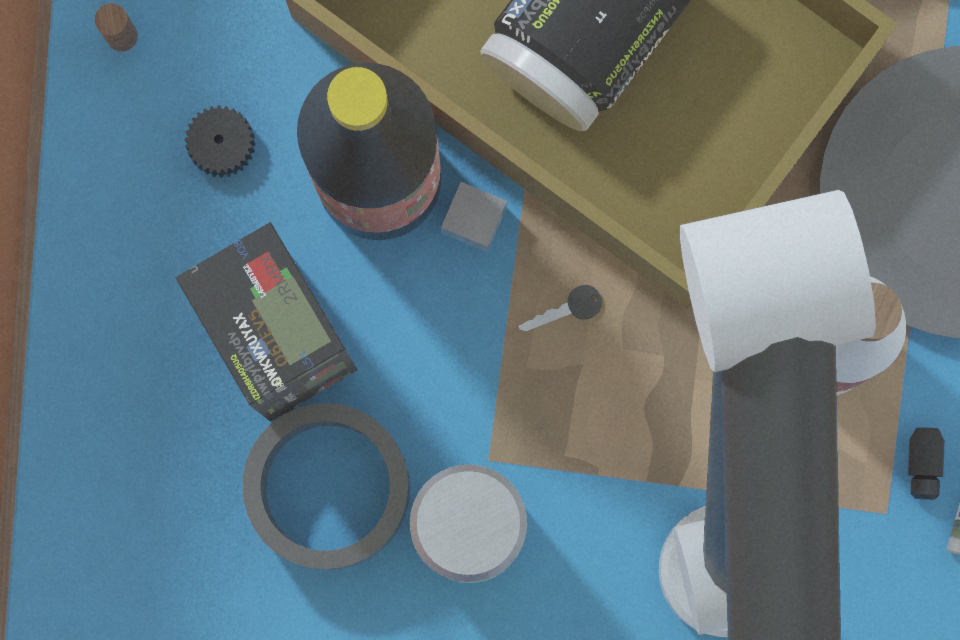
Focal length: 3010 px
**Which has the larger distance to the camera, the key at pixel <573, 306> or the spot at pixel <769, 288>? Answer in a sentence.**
Looking at the key at pixel <573, 306> and the spot at pixel <769, 288>, the one further back is the key at pixel <573, 306>.

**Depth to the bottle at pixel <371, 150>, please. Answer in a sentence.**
From where the picture was taken, the bottle at pixel <371, 150> is about 1.59 m away.

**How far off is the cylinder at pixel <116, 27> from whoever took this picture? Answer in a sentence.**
The range from the camera to the cylinder at pixel <116, 27> is 1.78 m.

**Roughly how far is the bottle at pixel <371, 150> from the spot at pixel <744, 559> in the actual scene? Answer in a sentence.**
The segment joining the bottle at pixel <371, 150> and the spot at pixel <744, 559> has a length of 0.45 m.

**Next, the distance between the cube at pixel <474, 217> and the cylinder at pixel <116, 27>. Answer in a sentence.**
The vector from the cube at pixel <474, 217> to the cylinder at pixel <116, 27> has a length of 0.24 m.

